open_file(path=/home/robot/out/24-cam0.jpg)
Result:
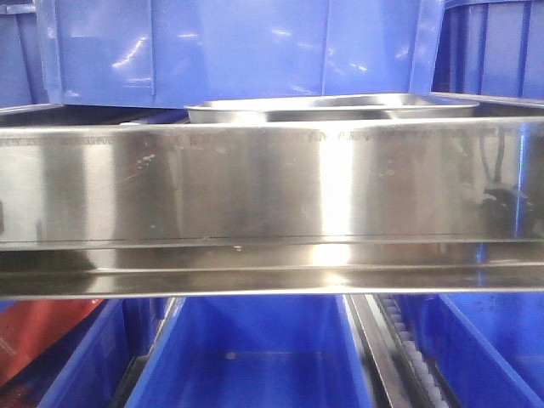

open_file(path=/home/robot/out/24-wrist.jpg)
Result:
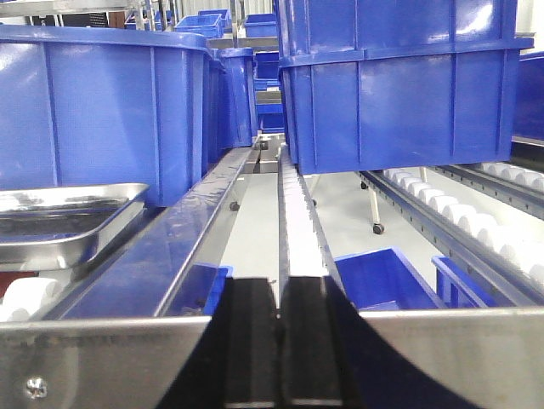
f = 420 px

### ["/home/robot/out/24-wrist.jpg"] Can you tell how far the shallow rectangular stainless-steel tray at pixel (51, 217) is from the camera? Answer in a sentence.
I'd say 0.402 m.

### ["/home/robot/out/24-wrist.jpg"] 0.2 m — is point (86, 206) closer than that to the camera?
nope

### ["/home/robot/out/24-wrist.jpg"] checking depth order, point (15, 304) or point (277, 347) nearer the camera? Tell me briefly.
Point (277, 347), it seems.

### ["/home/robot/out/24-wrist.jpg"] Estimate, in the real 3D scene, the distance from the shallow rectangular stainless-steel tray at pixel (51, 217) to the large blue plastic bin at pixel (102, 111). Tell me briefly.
Roughly 0.112 m.

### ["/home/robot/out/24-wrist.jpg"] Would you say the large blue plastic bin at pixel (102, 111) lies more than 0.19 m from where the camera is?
yep

